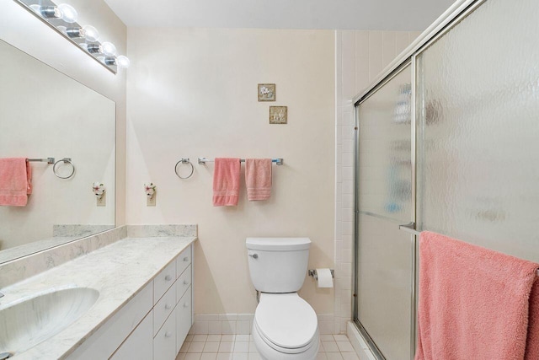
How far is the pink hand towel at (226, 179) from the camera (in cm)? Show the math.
Edge pixels: (227, 157), (225, 206)
Real size ≈ 35.5 cm
Apparent size = sqrt((227 - 225)^2 + (206 - 157)^2) = 49 px
Focal length ≈ 230 px
Distance from the camera = focal length * real size / apparent size = 230 * 35.5 / 49 = 166.6 cm
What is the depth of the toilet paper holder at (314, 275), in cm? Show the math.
Edge pixels: (307, 274), (334, 274)
Real size ≈ 20.0 cm
Apparent size = 334 - 307 = 27 px
Distance from the camera = focal length * real size / apparent size = 230 * 20.0 / 27 = 170.4 cm
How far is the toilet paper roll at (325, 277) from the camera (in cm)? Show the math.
Edge pixels: (324, 268), (324, 288)
Real size ≈ 14.4 cm
Apparent size = 288 - 268 = 20 px
Distance from the camera = focal length * real size / apparent size = 230 * 14.4 / 20 = 165.6 cm
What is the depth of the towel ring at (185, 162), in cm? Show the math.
Edge pixels: (184, 157), (184, 179)
Real size ≈ 16.4 cm
Apparent size = 179 - 157 = 22 px
Distance from the camera = focal length * real size / apparent size = 230 * 16.4 / 22 = 171.5 cm
